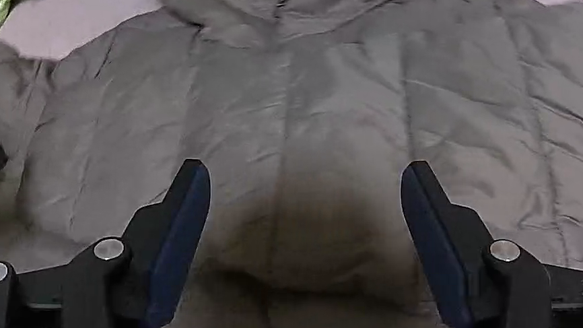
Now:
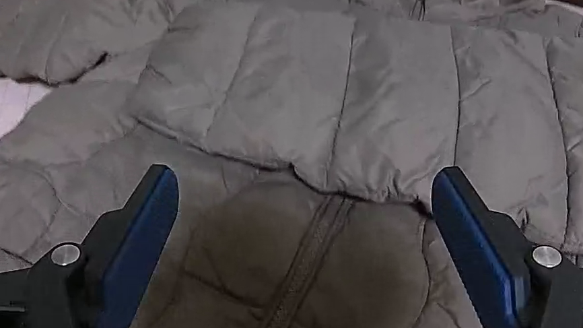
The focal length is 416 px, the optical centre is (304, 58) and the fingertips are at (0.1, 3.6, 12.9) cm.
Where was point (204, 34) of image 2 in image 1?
[58, 127]
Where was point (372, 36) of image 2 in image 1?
[206, 87]
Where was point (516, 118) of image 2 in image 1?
[347, 164]
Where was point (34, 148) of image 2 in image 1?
out of view
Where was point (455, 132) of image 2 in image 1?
[274, 191]
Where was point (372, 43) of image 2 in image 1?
[204, 97]
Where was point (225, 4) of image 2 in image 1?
[92, 79]
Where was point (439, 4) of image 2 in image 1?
[292, 22]
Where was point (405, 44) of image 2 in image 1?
[235, 90]
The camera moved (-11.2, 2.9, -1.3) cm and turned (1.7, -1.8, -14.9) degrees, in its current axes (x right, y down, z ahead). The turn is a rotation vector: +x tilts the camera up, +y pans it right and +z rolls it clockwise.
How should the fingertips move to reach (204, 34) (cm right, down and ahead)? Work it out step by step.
In image 1: (58, 127)
Lens distortion: too large to triangulate
Depth ≈ 28.6 cm
Right of the camera = (x - centre x) · depth / focal length = (204 - 304) · 28.6 / 416 = -6.9 cm
Down from the camera = (y - centre y) · depth / focal length = (34 - 58) · 28.6 / 416 = -1.7 cm
Offset = (right, down, depth) - fingertips = (-6.9, -1.7, 28.6) - (0.1, 3.6, 12.9) = (-7.0, -5.3, 15.7) cm
Between the fingers? no
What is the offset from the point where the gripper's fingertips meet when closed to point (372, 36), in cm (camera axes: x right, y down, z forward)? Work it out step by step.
In image 1: (206, 87)
Lens distortion: small
With the camera's turn undone = (206, 87) rotated by (-1.7, 1.8, 14.9) degrees = (214, 75)
Shift in x = 214 - 372 = -158 px
Pixels from centre = 214 - 304 = -90 px
Depth = (focal length · move right - pixels from centre · move ahead) / shift = (416 · (-11.2) - (-90) · (-1.3)) / (-158) = (-4659.2 - 117) / (-158) = -4776.2 / (-158) = 30.2 cm
Right of the camera = (x - centre x) · depth / focal length = (372 - 304) · 30.2 / 416 = 4.9 cm
Down from the camera = (y - centre y) · depth / focal length = (36 - 58) · 30.2 / 416 = -1.6 cm
Offset = (right, down, depth) - fingertips = (4.9, -1.6, 30.2) - (0.1, 3.6, 12.9) = (4.8, -5.2, 17.3) cm
Between the fingers? no
